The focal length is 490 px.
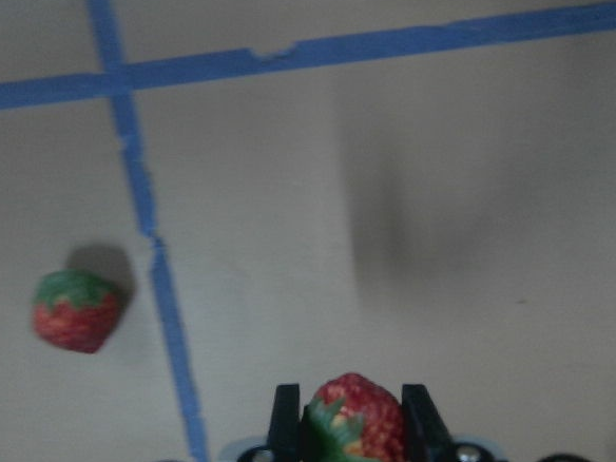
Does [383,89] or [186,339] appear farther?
[186,339]

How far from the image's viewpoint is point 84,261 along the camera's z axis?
20.8 centimetres

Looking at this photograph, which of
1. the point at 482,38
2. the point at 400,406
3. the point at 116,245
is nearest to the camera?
the point at 400,406

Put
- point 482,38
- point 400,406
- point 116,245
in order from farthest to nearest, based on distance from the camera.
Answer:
point 116,245 → point 482,38 → point 400,406

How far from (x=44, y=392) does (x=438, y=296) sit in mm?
183

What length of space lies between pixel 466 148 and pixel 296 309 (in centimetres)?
9.5

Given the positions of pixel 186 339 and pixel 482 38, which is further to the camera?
pixel 186 339

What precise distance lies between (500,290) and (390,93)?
9.3cm

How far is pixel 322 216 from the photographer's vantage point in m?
0.199

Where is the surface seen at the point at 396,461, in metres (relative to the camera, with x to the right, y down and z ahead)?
(0.024, 0.064, 0.134)

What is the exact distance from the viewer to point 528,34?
18.0 cm

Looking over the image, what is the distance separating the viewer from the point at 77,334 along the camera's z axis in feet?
0.616

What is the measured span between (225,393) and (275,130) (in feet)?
0.390

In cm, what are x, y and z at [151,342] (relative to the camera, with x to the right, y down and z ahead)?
(-6.9, 4.9, 21.6)

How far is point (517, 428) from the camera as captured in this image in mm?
218

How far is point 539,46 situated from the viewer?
0.592 ft

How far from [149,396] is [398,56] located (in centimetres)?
18.0

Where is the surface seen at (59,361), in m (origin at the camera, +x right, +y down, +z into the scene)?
(-0.112, 0.059, 0.220)

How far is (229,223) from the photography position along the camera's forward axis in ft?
0.661

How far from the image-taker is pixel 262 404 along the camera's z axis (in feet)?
0.724

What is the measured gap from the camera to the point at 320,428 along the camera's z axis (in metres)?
0.137
